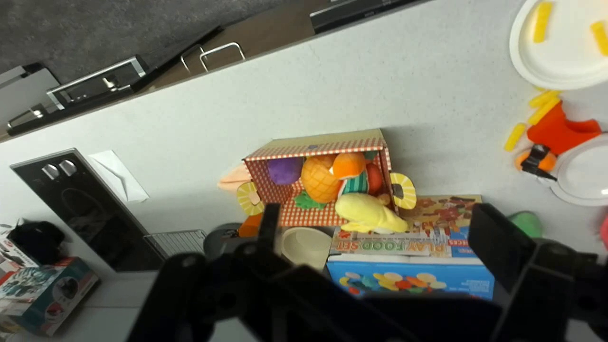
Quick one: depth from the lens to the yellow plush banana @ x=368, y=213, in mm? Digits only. 604
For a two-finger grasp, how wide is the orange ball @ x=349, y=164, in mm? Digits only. 59
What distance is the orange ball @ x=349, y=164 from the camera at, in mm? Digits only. 594
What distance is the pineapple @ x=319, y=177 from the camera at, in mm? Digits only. 634
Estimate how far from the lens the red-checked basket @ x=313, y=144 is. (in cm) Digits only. 65.2
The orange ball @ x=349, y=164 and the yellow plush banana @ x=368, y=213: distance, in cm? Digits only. 9.1
